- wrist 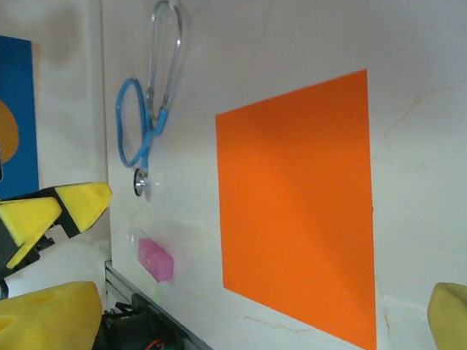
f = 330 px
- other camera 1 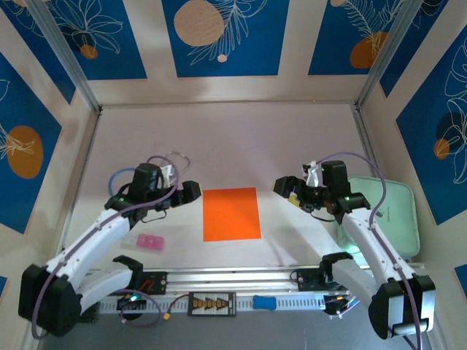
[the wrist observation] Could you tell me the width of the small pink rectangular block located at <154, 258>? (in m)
Close to 0.042 meters.
